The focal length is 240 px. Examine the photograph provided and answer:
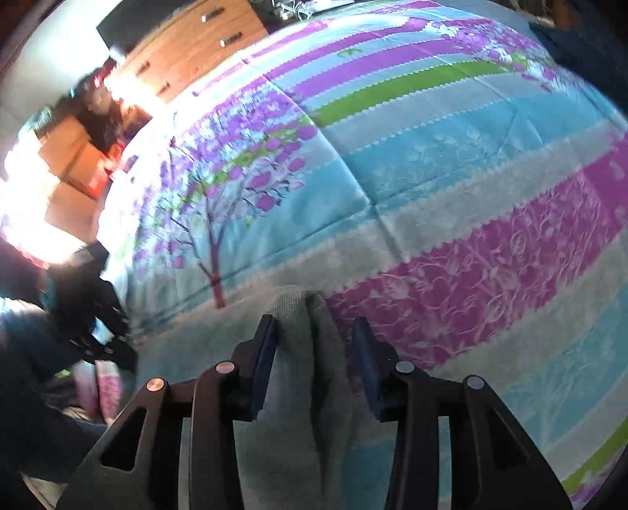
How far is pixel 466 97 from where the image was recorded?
18.7 cm

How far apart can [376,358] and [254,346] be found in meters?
0.049

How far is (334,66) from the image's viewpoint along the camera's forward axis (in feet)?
0.965

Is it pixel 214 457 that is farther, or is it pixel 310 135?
pixel 310 135

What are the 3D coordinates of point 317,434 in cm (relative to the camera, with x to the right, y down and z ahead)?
(0.2, 11.5, 13.1)

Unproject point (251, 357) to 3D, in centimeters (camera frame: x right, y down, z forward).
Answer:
(-2.4, 3.7, 8.6)

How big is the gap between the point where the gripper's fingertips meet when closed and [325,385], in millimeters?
42

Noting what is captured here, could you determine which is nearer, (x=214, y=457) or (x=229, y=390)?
(x=214, y=457)

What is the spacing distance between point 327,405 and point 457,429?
96 mm

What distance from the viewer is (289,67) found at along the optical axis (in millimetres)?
343

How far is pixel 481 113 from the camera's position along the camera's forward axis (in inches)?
6.81

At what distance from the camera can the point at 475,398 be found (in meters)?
0.057

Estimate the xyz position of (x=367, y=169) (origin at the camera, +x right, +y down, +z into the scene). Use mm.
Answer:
(47, -80, 198)

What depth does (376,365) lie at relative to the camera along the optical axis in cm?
8.1

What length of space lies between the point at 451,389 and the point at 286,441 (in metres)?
0.118

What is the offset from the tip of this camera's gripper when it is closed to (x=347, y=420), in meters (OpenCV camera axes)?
(0.020, 0.065, 0.001)

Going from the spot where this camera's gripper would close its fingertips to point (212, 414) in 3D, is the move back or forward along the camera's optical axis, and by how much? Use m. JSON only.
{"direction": "back", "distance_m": 0.074}

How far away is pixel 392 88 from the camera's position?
229 mm

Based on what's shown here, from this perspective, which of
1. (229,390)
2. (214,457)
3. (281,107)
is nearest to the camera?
(214,457)

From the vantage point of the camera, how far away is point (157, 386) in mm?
62

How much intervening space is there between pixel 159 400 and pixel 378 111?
0.959 ft

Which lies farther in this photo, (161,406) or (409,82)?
(409,82)

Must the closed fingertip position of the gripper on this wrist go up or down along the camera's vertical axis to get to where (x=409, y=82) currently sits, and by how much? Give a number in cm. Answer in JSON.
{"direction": "up", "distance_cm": 25.9}

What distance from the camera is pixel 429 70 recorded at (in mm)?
222

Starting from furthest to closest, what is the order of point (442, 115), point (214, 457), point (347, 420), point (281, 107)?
point (281, 107) → point (442, 115) → point (347, 420) → point (214, 457)

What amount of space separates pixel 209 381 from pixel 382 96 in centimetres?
30.7

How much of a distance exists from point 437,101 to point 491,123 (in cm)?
6.7
